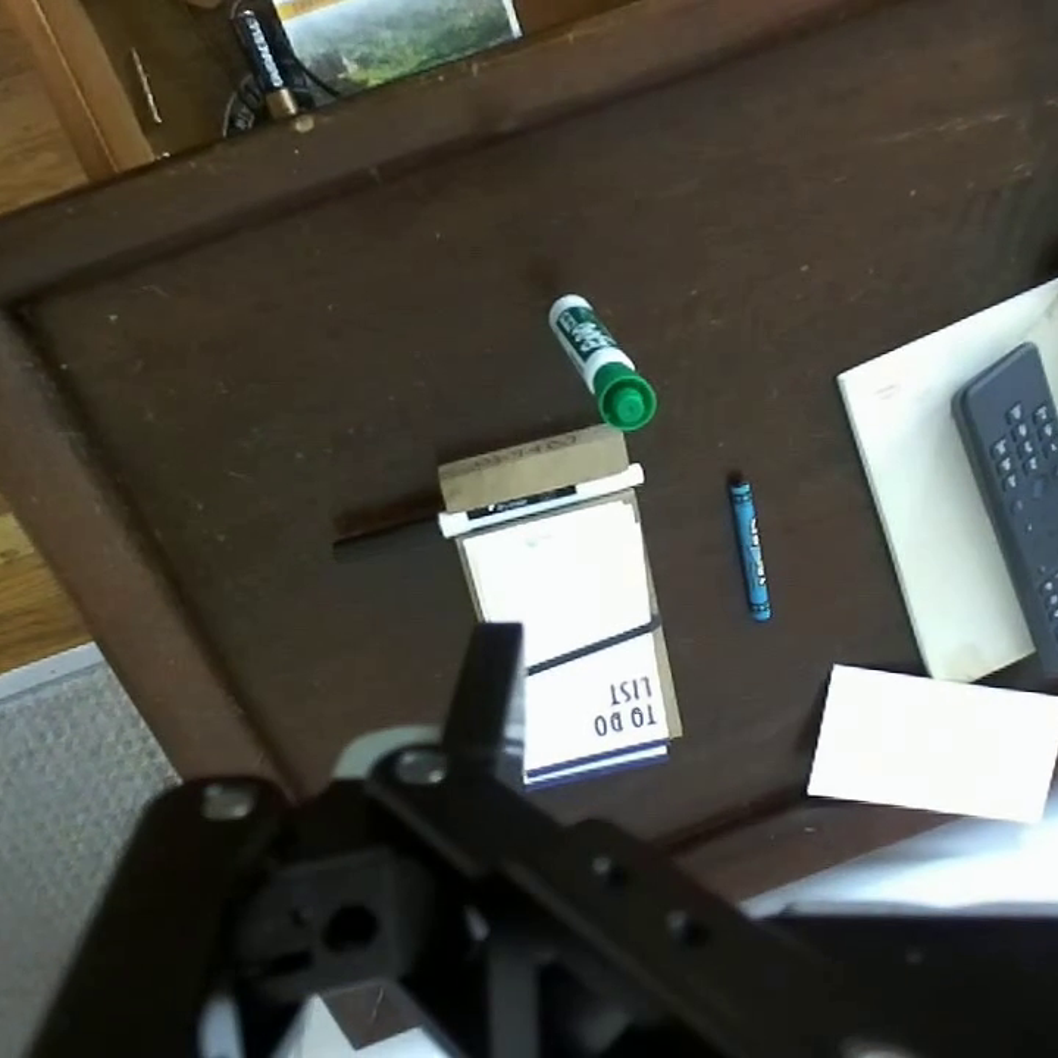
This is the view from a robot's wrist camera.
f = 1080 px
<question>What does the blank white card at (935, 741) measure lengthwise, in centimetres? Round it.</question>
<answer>13 cm</answer>
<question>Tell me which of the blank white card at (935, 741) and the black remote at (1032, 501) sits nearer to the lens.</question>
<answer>the black remote</answer>
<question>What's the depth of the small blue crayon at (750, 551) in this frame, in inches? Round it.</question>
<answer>20 in</answer>
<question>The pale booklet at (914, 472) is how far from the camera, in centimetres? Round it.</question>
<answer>50 cm</answer>
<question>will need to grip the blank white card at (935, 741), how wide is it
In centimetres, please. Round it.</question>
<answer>7 cm</answer>
